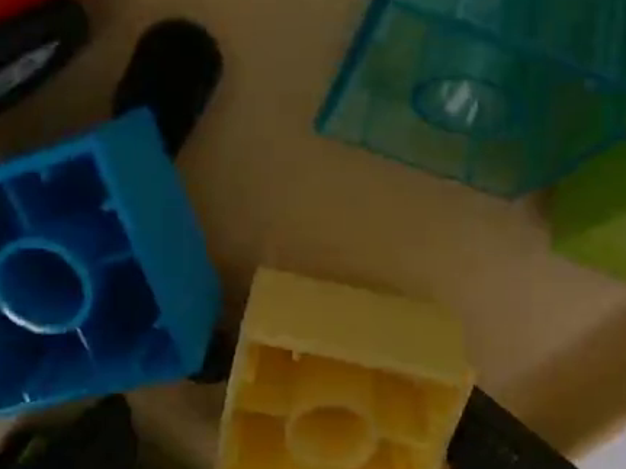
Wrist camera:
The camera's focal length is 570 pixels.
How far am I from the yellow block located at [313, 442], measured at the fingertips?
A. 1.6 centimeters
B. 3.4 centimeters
A
